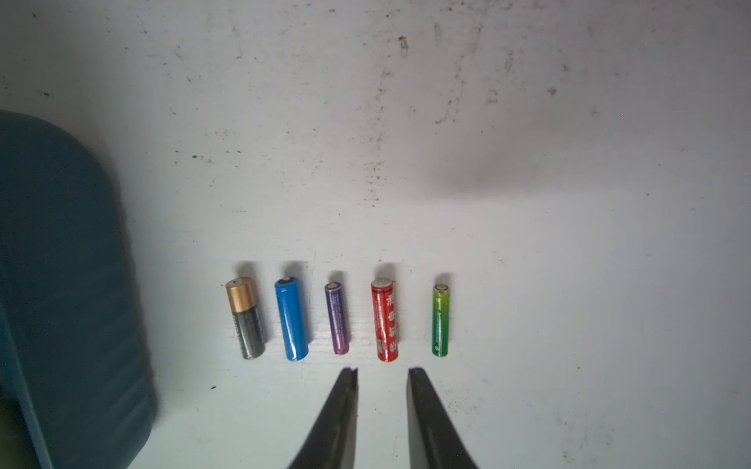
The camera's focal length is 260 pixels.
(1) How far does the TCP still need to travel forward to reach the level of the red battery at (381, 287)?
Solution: 6.2 cm more.
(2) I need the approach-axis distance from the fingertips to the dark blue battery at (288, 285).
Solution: Close to 6.3 cm.
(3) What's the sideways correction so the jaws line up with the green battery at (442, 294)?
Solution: 3.9 cm right or so.
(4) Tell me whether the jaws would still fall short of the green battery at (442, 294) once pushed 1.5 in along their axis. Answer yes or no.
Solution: yes
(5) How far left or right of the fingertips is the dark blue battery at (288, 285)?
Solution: It comes to 5.2 cm left.
